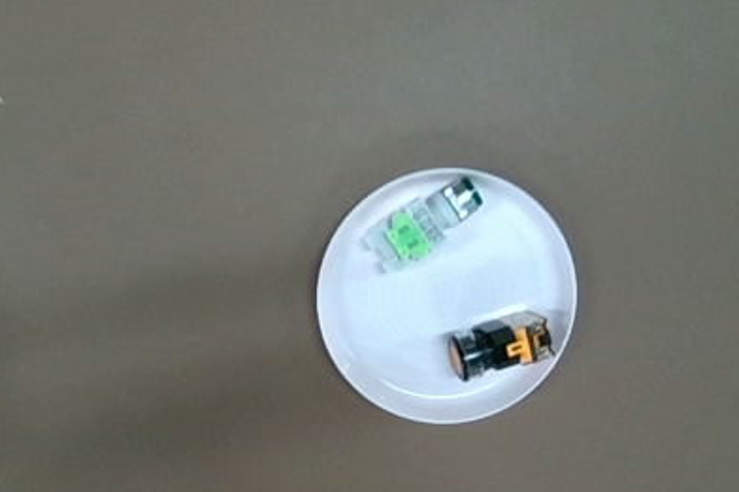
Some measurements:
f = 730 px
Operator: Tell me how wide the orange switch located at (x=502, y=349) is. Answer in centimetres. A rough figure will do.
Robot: 3 centimetres
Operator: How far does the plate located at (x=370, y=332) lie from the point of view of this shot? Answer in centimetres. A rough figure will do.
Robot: 54 centimetres
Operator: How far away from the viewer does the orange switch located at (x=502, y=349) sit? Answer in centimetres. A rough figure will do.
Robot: 51 centimetres
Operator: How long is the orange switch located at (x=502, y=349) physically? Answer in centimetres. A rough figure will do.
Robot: 7 centimetres
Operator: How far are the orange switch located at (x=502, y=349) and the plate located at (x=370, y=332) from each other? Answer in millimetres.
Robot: 97 millimetres
